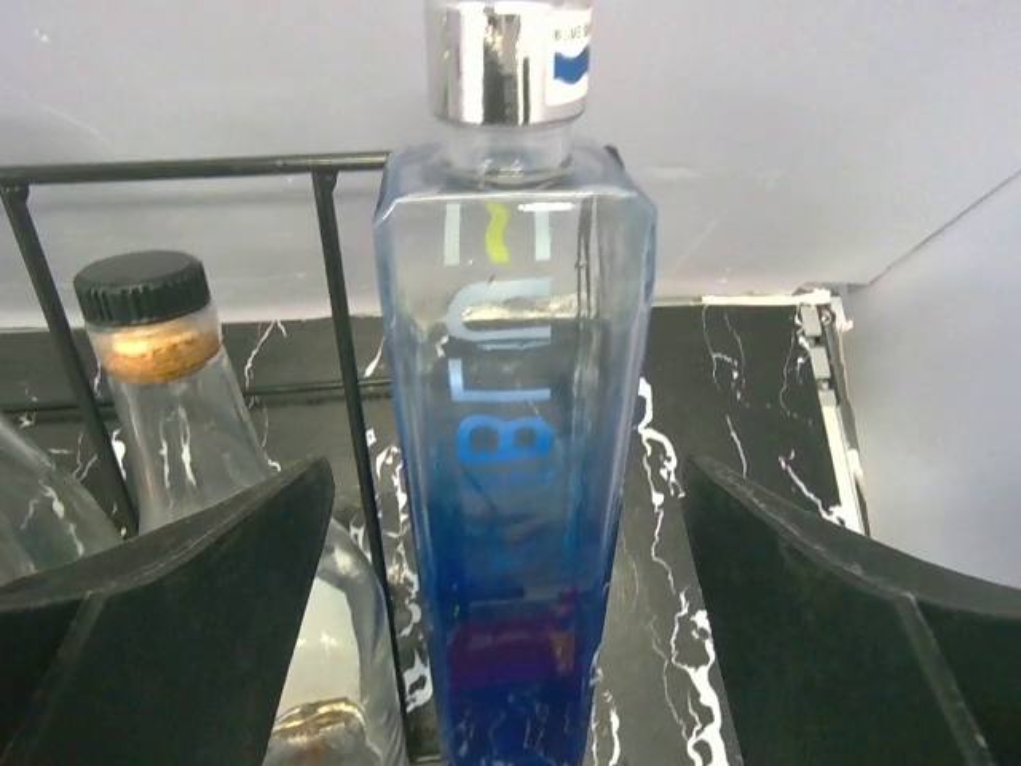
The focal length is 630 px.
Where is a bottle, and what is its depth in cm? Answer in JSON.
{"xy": [516, 232], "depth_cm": 13.2}
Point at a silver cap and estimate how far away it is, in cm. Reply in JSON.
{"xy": [508, 59], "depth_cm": 11.9}
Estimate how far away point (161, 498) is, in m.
0.172
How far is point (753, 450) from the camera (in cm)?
37.3
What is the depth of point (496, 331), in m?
0.141
